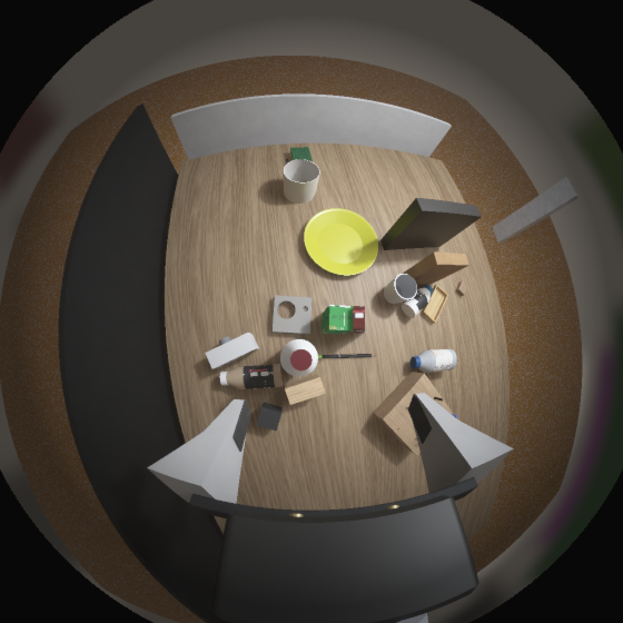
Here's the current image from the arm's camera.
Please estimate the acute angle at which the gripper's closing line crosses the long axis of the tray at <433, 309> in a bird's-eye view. 52°.
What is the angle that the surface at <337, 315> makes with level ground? 0°.
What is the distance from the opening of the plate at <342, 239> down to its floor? 1.9 cm.
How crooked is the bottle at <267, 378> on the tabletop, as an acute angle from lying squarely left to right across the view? 6°.
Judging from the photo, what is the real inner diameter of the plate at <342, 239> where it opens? 18.5 cm.
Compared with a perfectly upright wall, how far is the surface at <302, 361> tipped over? 90°.
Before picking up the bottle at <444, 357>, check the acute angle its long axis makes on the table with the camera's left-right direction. 1°.
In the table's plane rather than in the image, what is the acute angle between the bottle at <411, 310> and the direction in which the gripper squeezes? 38°.
